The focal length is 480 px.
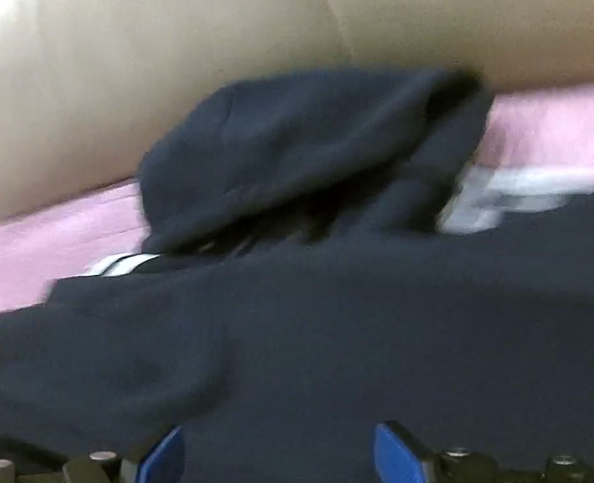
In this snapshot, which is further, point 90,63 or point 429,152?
point 90,63

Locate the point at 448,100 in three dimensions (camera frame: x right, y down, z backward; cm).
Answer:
(10.6, -10.2, -32.4)

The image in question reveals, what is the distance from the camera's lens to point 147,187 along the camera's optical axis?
0.40 m

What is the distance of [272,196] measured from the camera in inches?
13.16

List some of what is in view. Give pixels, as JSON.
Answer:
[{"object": "hoodie", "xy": [439, 316]}]

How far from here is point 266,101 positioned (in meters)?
0.37

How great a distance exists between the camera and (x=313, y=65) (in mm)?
436

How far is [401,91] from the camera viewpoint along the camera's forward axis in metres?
0.33

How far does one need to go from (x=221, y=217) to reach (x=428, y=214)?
0.486 ft

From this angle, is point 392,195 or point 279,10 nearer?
point 392,195

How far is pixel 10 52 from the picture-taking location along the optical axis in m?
0.53

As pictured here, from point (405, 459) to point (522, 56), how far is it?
394 millimetres

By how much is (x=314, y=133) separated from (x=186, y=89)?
21.1 centimetres

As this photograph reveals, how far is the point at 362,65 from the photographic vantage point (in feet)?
1.39

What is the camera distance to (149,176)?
39.9cm

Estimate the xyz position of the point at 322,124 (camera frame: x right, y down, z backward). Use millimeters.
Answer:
(18, -85, -344)

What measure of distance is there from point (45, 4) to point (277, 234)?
0.43m
